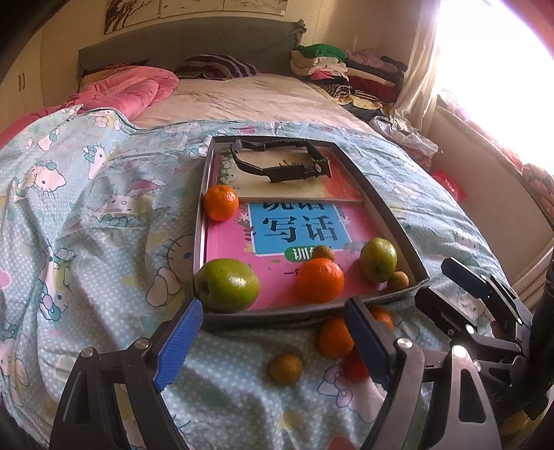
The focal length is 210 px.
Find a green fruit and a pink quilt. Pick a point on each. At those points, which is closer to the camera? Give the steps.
Green fruit: at (225, 285), depth: about 13.8 cm
Pink quilt: at (137, 88), depth: about 52.6 cm
Compare the depths: 13.8 < 52.6
Answer: green fruit
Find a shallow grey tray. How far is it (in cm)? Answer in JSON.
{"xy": [287, 316], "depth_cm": 15.0}
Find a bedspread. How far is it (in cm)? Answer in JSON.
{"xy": [99, 214], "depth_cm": 21.0}
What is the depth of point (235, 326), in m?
0.154
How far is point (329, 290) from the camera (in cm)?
16.4
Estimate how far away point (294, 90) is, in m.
0.896
